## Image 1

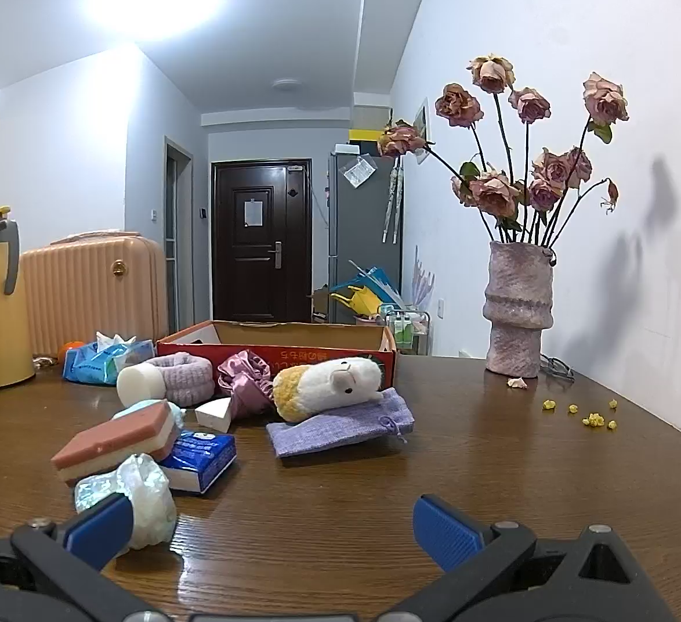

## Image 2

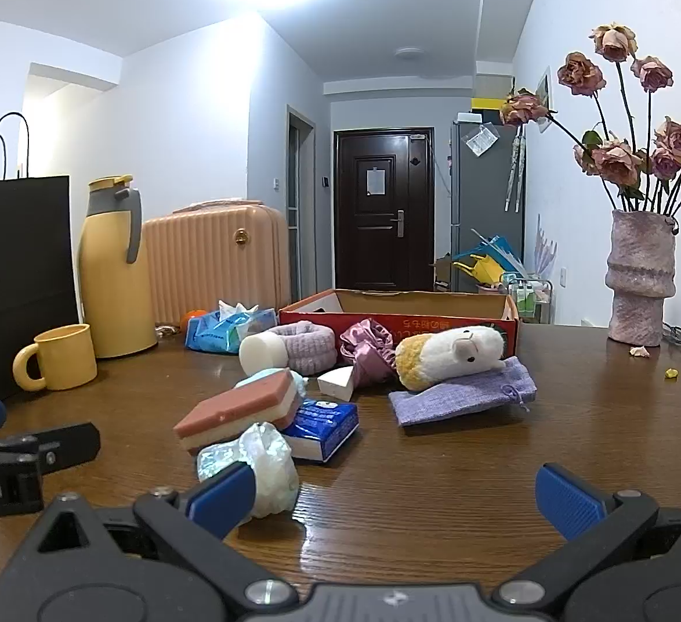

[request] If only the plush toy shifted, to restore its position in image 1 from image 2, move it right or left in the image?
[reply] Left.
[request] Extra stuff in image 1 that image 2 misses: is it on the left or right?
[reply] Right.
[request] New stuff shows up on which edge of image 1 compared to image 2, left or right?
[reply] Right.
